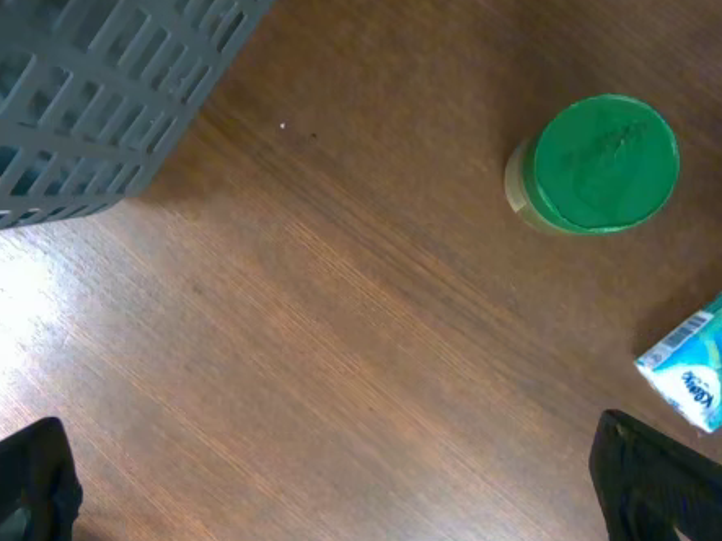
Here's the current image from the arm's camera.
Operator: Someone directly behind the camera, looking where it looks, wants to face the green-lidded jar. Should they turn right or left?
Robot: Right
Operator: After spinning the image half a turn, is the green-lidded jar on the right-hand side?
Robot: No
